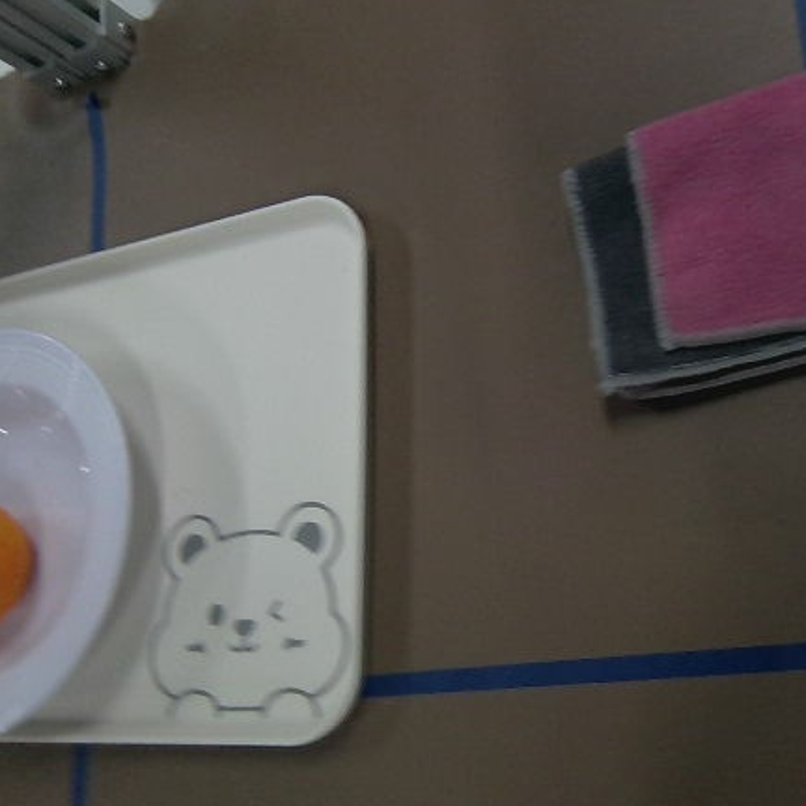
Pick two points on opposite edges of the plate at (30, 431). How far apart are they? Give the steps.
True span: about 20.0 cm
Edges: (33, 333), (33, 711)
Apparent span = 711 - 333 = 378 px
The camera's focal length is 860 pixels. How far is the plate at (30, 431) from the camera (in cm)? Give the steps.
Distance = focal length * true span / apparent span = 860 * 20.0 / 378 = 45.5 cm
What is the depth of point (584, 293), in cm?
38.2
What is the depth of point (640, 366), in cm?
35.5
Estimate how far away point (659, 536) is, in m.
0.354
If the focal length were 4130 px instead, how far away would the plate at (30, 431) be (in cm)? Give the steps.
Distance = focal length * true span / apparent span = 4130 * 20.0 / 378 = 218.5 cm
